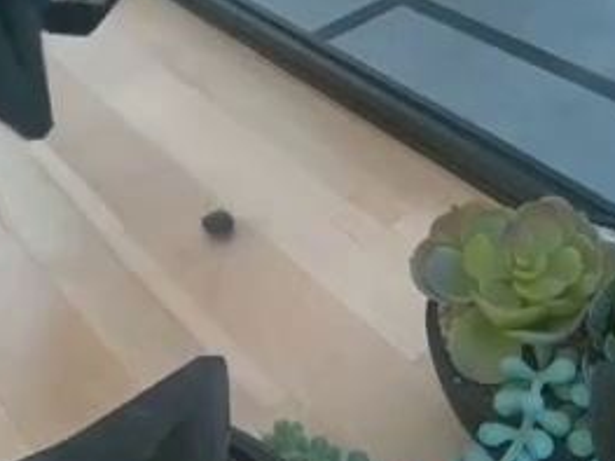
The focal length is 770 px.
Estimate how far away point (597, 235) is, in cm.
26.0
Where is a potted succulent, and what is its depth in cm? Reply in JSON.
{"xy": [553, 296], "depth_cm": 23.8}
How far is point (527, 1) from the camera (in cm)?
216.9
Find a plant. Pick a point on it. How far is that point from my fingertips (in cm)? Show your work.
Where the fingertips would meet: pixel (420, 408), depth ~ 10.9 cm
Plant: pixel (513, 267), depth ~ 24.6 cm
Forward = object depth - fingertip depth = 24.6 - 10.9 = 13.7 cm
Right of the fingertips ~ 4.3 cm
Down from the fingertips ~ -2.2 cm
Total distance = sqrt(forward**2 + right**2 + down**2) = sqrt(13.7**2 + 4.3**2 + (-2.2)**2) = 14.5 cm
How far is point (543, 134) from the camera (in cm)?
175.0
